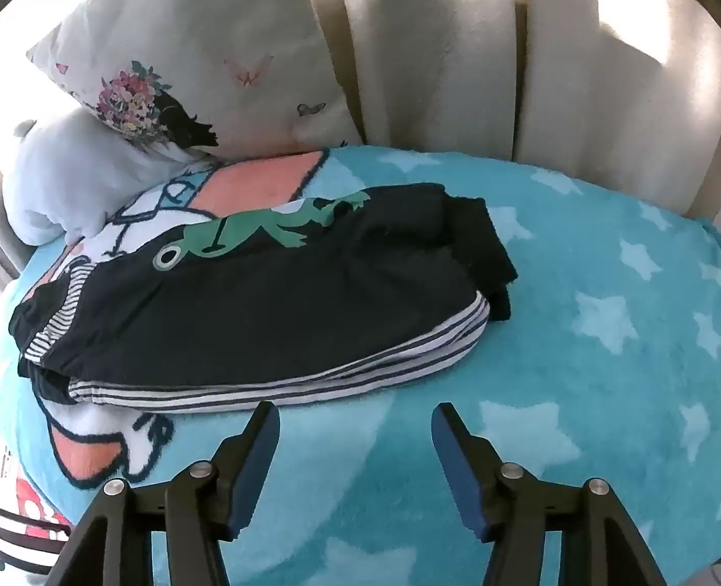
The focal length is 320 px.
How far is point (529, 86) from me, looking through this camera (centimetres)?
23.4 cm

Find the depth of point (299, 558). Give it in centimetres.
11.0 cm

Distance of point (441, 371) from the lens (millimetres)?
157 mm

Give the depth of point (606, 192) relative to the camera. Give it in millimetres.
229 mm

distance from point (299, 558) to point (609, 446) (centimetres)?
17.3 cm

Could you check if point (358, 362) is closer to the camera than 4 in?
no

